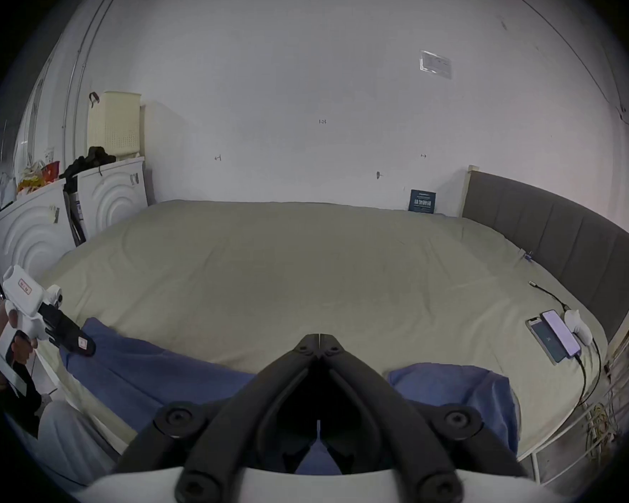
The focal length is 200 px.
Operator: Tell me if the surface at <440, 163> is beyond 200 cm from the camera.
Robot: Nope
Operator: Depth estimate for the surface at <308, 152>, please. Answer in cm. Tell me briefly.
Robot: Depth: 105.0 cm.
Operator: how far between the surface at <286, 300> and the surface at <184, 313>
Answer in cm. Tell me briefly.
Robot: Best guess: 19.8 cm.
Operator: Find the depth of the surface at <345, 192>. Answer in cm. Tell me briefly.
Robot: It's roughly 113.5 cm from the lens.
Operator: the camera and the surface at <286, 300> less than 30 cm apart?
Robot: Nope
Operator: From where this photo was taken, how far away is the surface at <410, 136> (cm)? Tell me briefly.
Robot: Close to 95.4 cm.
